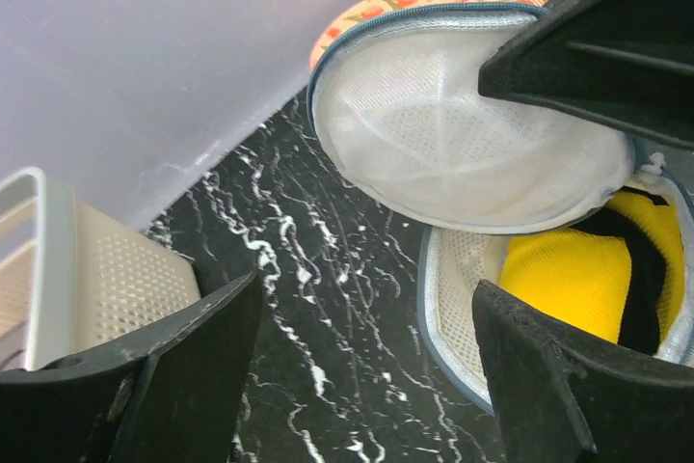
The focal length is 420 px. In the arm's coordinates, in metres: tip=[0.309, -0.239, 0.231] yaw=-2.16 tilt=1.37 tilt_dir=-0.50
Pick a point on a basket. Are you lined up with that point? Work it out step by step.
Basket: pixel (81, 282)
Where the gripper would land if lowered vertically: (480, 378)
Gap right in the image: about -0.275 m
Gap up in the image: about 0.065 m
Image right, in the arm's axes = (cos(yaw), sin(yaw)) = (cos(-2.16), sin(-2.16)) = (-0.556, -0.831)
Image up, in the arm's axes = (-sin(yaw), cos(yaw)) = (0.831, -0.556)
Move = gap right * image right + gap up * image up = -0.275 * (-0.556, -0.831) + 0.065 * (0.831, -0.556) = (0.207, 0.192) m
Goal = tip + move = (0.309, -0.239) + (0.207, 0.192) = (0.516, -0.047) m
Distance to move = sqrt(0.207^2 + 0.192^2) = 0.282 m
Lined up (within 0.02 m)? 0.282 >= 0.02, so no
